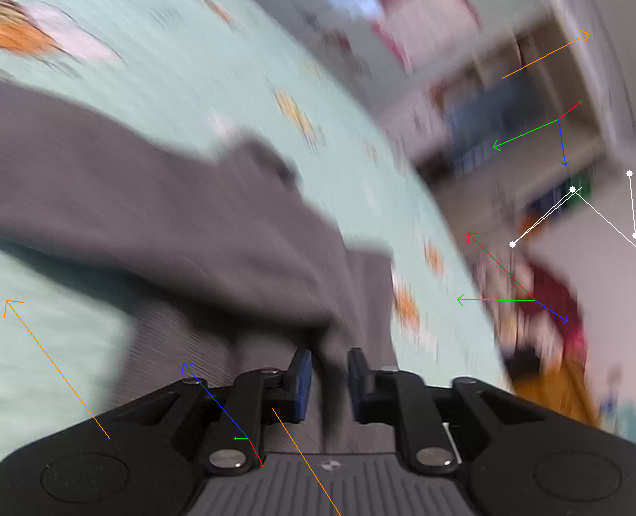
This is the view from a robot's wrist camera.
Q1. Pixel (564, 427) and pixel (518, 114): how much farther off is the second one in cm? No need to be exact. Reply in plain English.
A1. 318 cm farther.

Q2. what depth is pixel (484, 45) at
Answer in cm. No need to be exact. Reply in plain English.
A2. I'd say 176 cm.

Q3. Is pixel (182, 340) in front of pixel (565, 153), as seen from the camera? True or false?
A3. true

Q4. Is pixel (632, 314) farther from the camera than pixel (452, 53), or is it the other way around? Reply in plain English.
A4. Probably pixel (452, 53).

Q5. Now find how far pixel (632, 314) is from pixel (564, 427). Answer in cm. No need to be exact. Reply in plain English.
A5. Straight line: 217 cm.

